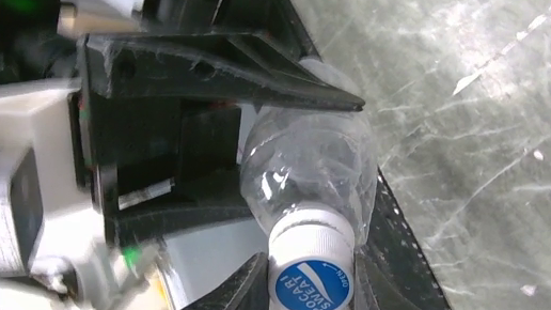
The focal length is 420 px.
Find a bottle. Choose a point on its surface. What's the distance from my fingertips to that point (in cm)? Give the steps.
Where the fingertips would meet: pixel (312, 262), depth ≈ 14.9 cm
Bottle: pixel (309, 165), depth ≈ 17.3 cm
Forward = object depth − fingertip depth = 17.3 − 14.9 = 2.4 cm
Right of the fingertips ≈ -0.2 cm
Down from the fingertips ≈ -3.7 cm
Distance = √(forward² + right² + down²) = √(2.4² + (-0.2)² + (-3.7)²) = 4.4 cm
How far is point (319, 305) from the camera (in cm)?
13.8
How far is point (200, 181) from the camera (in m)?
0.243
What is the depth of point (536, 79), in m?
0.314
